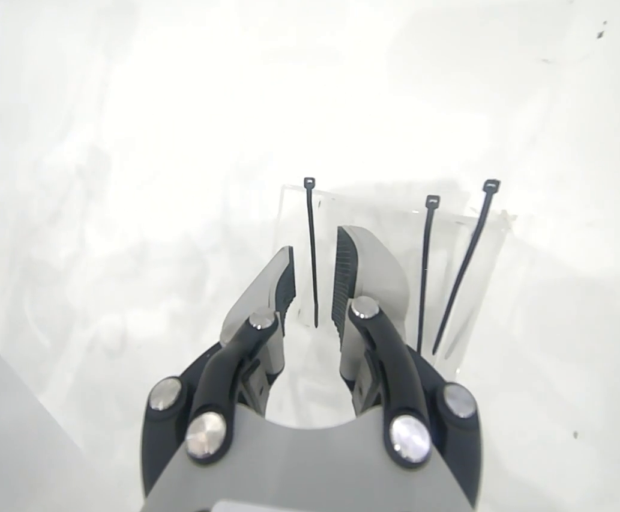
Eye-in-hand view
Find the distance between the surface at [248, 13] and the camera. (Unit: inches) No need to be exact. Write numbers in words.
seven inches
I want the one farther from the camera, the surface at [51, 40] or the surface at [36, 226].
the surface at [36, 226]
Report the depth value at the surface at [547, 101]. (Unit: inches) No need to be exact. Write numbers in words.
four inches
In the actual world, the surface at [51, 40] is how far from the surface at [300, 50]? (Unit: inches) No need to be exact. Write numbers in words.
eleven inches
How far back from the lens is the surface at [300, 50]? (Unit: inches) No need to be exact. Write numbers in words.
six inches
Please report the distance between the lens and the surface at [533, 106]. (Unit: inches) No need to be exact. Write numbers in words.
five inches
